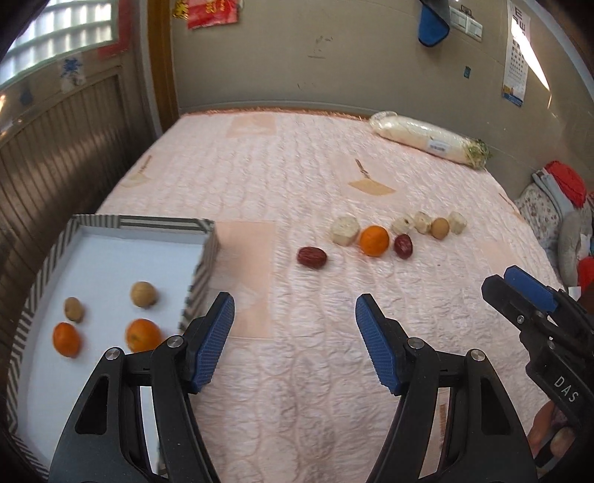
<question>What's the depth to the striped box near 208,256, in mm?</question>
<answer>About 193mm.</answer>
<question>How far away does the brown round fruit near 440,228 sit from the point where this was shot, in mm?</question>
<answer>About 245mm.</answer>
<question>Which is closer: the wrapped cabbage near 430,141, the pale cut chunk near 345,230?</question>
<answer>The pale cut chunk.</answer>
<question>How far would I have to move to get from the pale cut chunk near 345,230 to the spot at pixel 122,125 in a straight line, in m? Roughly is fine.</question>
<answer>About 0.61m.</answer>
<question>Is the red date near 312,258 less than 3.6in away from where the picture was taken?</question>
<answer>No.</answer>
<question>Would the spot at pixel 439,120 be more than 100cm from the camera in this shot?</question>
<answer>No.</answer>
